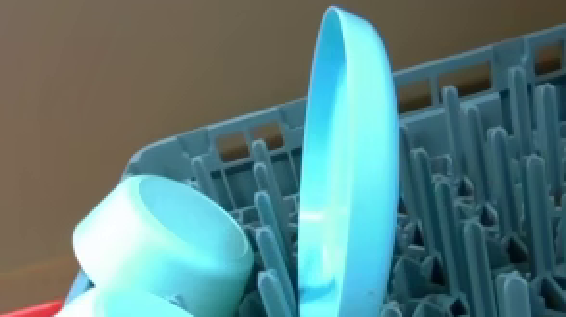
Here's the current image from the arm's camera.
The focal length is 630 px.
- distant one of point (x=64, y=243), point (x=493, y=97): Point (x=64, y=243)
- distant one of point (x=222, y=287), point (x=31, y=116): Point (x=31, y=116)
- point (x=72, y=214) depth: 63.2cm
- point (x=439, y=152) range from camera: 55.4cm
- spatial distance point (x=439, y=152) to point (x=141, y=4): 29.5cm
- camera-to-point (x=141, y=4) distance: 56.7cm
